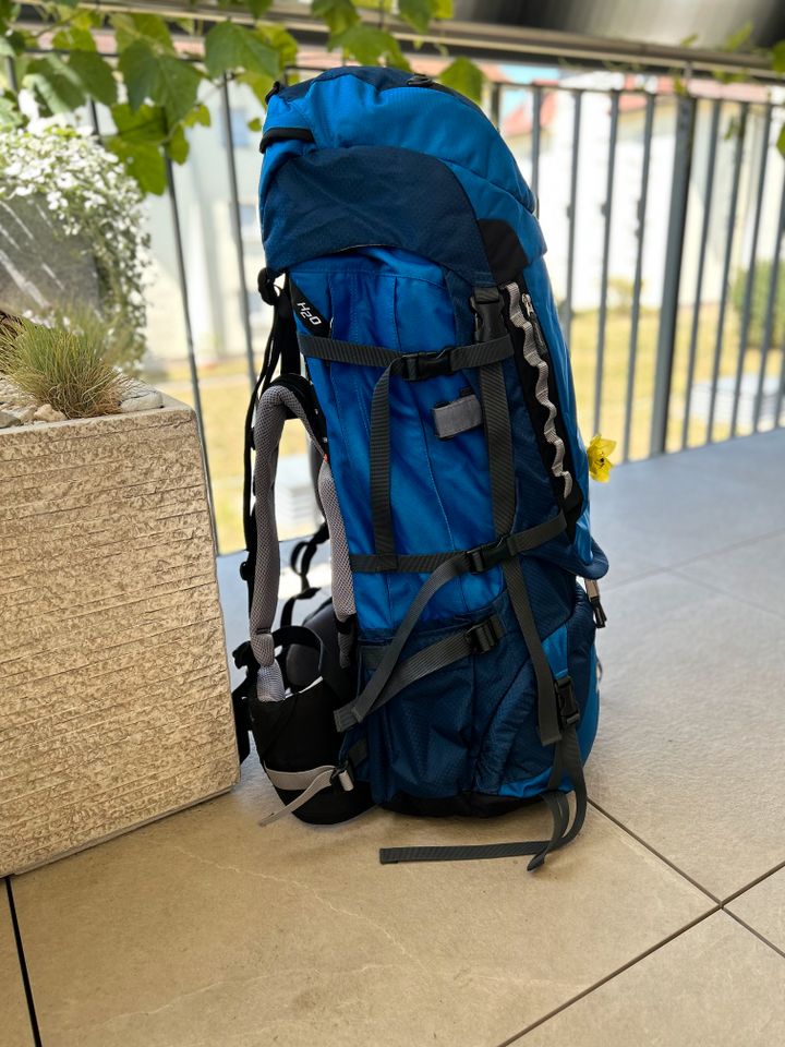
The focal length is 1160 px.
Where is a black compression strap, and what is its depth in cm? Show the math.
Position in the image: (420, 604)
Endpoints: (335, 720), (559, 515)
Apparent size = √((559 - 335)² + (720 - 515)²) = 304 px
True size ≈ 30.5 cm
Distance from the camera = focal length × true size / apparent size = 1160 × 30.5 / 304 = 116.4 cm
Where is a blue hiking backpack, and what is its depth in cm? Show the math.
Position in the image: (419, 471)
Endpoints: (386, 73), (446, 858)
Apparent size = √((446 - 386)² + (858 - 73)²) = 787 px
True size ≈ 78.3 cm
Distance from the camera = focal length × true size / apparent size = 1160 × 78.3 / 787 = 115.4 cm
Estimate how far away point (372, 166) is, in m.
1.074
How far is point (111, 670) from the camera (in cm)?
115.9
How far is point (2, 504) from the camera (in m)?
1.069
